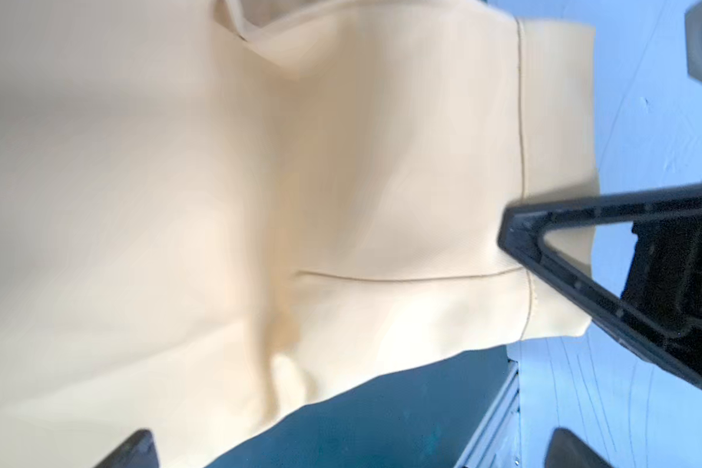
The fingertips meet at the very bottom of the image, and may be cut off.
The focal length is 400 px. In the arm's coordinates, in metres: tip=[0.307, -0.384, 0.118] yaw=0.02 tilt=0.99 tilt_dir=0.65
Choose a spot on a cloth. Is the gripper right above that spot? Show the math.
Cloth: pixel (161, 168)
Going straight down, the gripper lands at: (145, 378)
Error right in the image ≈ 0.003 m
Error up in the image ≈ 0.080 m
Image right, in the arm's axes = (cos(yaw), sin(yaw)) = (cos(0.02), sin(0.02)) = (1.000, 0.020)
Image up, in the arm's axes = (-sin(yaw), cos(yaw)) = (-0.020, 1.000)
Move = error right * image right + error up * image up = 0.003 * (1.000, 0.020) + 0.080 * (-0.020, 1.000) = (0.001, 0.080) m
Target = tip + move = (0.307, -0.384) + (0.001, 0.080) = (0.308, -0.304) m
Length of the move = sqrt(0.001^2 + 0.080^2) = 0.080 m
Lined up (within 0.02 m)? 0.080 >= 0.02, so no
